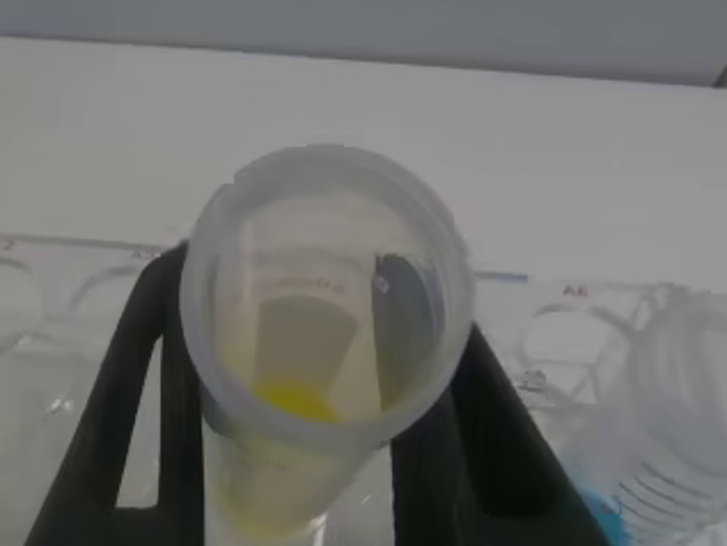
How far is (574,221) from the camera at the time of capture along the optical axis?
0.32m

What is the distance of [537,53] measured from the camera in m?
0.37

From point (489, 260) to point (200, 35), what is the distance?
17.3cm

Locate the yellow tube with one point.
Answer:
(319, 338)

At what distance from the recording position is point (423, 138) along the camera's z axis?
0.34 metres

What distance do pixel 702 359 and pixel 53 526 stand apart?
106 mm

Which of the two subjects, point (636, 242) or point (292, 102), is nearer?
point (636, 242)

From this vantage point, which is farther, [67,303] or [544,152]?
[544,152]

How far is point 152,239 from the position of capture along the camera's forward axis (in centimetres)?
28.6

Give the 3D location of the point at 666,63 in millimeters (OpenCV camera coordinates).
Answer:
(137, -96, 377)

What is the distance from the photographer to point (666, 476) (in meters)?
0.13

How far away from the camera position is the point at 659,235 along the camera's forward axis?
1.054 feet

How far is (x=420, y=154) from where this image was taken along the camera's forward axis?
332mm

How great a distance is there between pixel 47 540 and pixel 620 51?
0.36 m

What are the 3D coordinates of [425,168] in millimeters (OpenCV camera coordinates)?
(25, -44, 328)

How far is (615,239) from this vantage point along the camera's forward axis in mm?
316

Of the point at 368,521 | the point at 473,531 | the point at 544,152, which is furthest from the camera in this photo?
the point at 544,152

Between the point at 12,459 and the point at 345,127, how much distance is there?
19.9cm
